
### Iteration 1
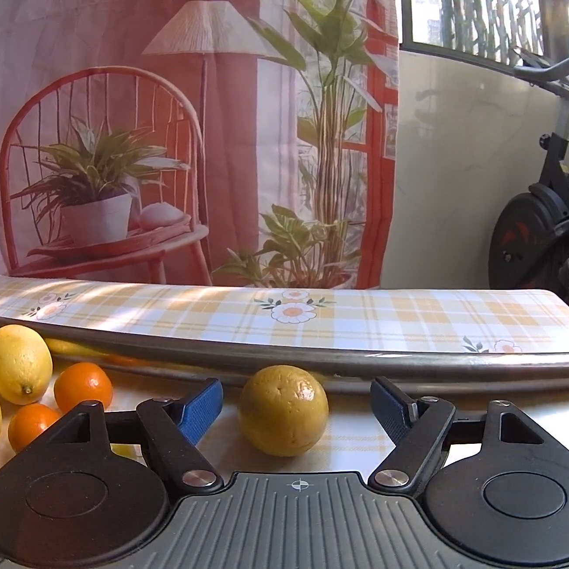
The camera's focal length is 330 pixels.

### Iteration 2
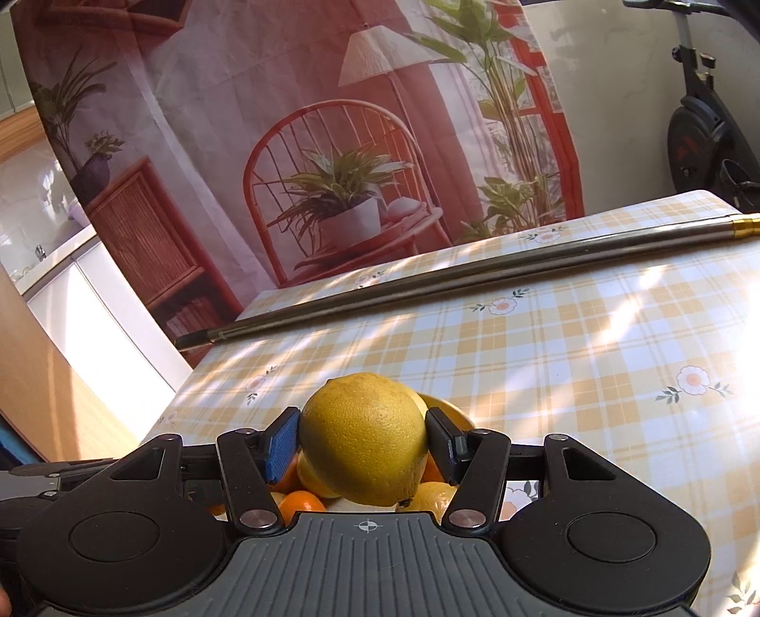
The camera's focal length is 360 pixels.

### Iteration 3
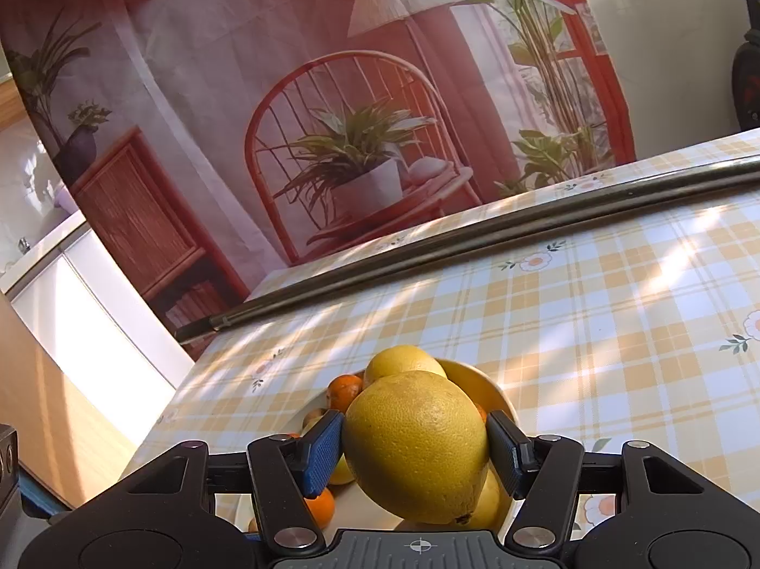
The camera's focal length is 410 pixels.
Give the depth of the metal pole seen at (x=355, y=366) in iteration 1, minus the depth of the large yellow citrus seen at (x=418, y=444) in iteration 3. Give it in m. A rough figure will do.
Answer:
0.07 m
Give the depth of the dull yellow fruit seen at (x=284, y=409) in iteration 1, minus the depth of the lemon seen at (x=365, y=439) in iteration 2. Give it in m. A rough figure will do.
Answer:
0.03 m
